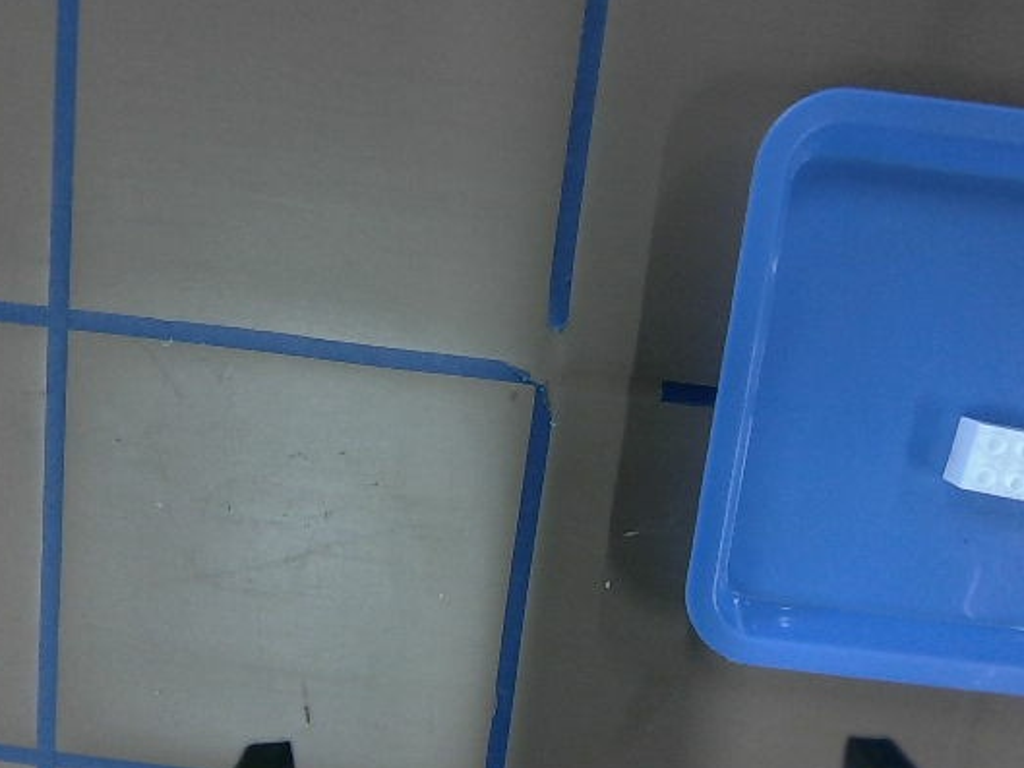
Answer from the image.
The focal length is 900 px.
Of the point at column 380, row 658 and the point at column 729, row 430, the point at column 380, row 658 is lower.
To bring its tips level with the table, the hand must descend 0.29 meters.
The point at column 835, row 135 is 0.02 meters above the table.
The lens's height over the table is 0.44 meters.
